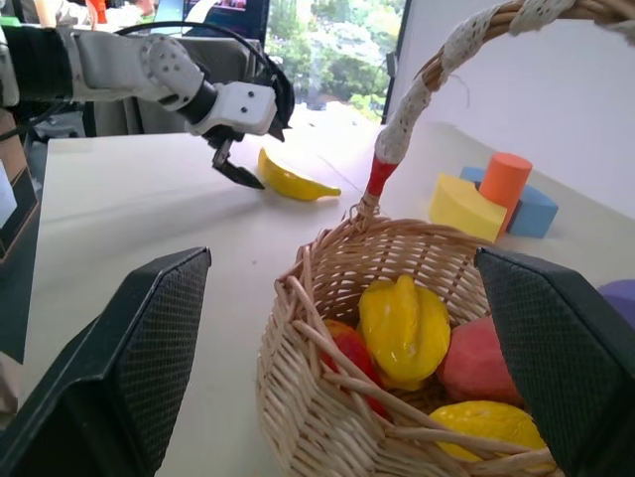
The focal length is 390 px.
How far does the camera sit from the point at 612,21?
0.139 meters

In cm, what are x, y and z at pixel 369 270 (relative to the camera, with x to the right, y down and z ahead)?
(4.3, 2.5, 29.9)

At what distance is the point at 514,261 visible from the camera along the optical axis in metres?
0.085

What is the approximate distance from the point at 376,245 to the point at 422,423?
0.529 feet

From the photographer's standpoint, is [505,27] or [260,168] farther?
[260,168]

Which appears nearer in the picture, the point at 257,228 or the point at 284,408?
the point at 284,408

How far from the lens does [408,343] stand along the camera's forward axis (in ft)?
0.805

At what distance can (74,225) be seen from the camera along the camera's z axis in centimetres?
41.1

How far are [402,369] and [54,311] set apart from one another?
27.4 cm

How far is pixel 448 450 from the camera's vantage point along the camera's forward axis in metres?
0.143

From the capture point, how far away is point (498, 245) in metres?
0.479

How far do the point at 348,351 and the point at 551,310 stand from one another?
164mm

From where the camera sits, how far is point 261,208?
0.486m

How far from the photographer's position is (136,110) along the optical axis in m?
0.858

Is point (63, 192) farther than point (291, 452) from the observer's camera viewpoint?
Yes

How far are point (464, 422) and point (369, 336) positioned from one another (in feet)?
0.238

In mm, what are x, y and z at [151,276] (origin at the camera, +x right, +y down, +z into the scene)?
(-30, 7, 74)
